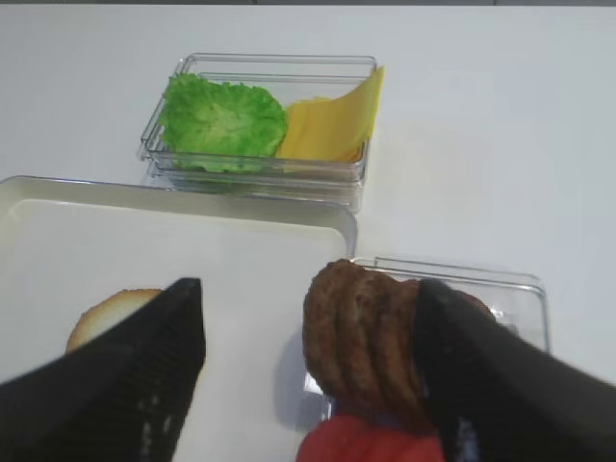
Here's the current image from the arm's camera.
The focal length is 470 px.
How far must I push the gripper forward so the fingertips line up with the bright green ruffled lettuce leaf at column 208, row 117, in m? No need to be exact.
0.35 m.
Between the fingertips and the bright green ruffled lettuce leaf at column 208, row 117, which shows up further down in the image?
The fingertips.
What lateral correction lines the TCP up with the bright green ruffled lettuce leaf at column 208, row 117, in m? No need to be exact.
Left: 0.09 m.
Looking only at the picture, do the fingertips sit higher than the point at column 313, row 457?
Yes.
